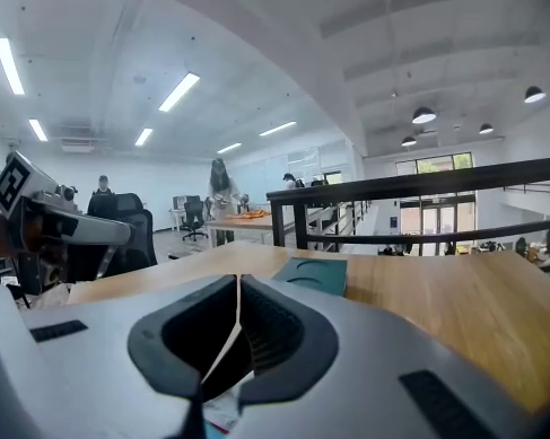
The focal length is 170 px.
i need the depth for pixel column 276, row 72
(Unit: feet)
9.5
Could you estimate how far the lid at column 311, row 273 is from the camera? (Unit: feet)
1.3
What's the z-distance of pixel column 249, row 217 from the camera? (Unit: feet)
6.1
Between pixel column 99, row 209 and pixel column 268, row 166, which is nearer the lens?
pixel column 99, row 209
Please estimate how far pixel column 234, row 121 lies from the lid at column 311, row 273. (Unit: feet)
18.5
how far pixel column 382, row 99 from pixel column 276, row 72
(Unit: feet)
10.6
